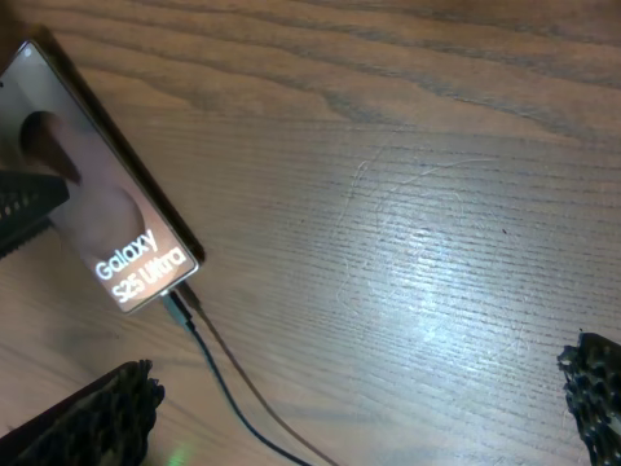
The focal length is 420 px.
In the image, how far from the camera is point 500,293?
7.67 inches

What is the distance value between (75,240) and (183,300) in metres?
0.09

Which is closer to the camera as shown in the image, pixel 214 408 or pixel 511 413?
pixel 511 413

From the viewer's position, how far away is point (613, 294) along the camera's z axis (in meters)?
0.17

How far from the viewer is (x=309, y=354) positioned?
263 millimetres

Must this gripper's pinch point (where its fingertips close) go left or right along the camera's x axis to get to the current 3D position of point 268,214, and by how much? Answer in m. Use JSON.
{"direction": "left", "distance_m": 0.031}

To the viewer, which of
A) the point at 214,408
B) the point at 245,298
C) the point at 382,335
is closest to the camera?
the point at 382,335

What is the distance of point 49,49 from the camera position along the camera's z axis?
0.26 meters

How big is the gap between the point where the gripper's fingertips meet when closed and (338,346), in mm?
160

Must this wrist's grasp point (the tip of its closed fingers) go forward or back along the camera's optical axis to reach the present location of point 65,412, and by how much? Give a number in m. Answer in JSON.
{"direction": "back", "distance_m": 0.019}

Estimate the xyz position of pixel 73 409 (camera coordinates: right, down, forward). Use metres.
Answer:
(-0.041, 0.031, 0.077)

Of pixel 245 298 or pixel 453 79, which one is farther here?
pixel 245 298

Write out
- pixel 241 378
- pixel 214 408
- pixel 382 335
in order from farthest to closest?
pixel 214 408 > pixel 241 378 > pixel 382 335

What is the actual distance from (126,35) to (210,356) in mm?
209

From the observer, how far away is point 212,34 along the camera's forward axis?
0.689ft

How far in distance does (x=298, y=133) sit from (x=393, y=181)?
2.11 inches

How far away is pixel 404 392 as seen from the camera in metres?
0.24

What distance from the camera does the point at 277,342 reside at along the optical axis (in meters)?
0.27

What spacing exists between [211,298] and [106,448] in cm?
19.6

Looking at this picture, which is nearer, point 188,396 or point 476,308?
point 476,308

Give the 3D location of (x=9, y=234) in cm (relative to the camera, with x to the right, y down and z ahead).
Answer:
(-16.6, 0.1, 24.6)

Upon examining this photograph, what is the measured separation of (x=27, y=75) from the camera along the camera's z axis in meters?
0.26

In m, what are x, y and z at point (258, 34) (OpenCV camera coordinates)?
(-0.024, -0.094, 0.200)

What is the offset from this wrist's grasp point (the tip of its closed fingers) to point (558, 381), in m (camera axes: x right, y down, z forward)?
(0.045, -0.003, -0.010)

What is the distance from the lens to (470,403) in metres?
0.23

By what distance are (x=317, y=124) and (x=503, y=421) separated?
18.7 cm

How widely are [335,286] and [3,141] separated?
24.3 centimetres
